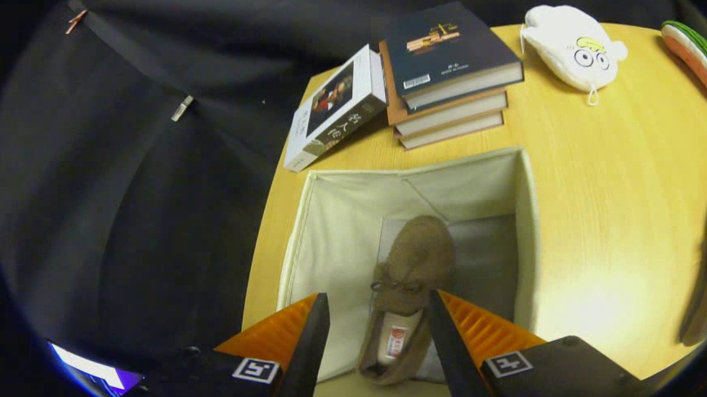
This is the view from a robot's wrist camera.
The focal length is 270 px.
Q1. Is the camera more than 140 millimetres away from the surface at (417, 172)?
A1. yes

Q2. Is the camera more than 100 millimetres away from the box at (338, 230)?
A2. yes

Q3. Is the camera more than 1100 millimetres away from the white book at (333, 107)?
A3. no

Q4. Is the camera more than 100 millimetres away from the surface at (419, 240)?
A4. yes

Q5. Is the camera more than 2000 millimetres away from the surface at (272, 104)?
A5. no

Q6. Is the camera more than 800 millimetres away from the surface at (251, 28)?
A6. no

